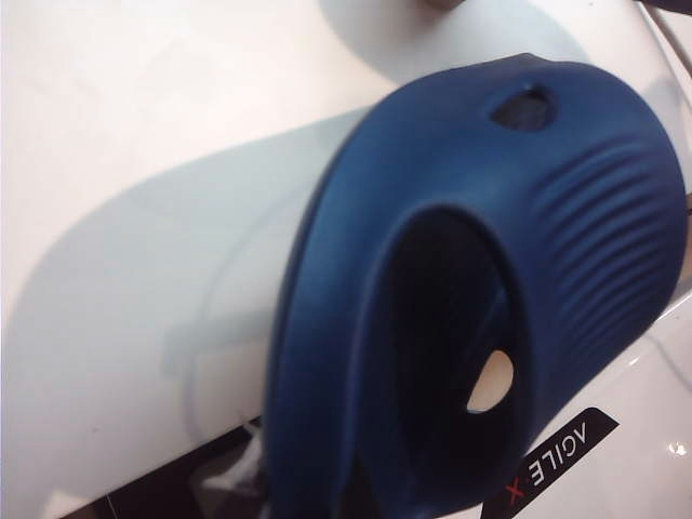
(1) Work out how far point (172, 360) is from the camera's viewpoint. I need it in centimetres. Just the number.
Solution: 21.2
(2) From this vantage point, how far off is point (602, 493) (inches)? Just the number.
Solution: 13.4
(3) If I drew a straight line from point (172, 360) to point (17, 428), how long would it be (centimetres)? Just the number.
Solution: 5.9
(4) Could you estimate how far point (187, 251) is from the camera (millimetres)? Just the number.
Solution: 218
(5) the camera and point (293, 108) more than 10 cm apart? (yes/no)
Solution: Yes
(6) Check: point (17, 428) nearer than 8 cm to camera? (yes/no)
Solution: No
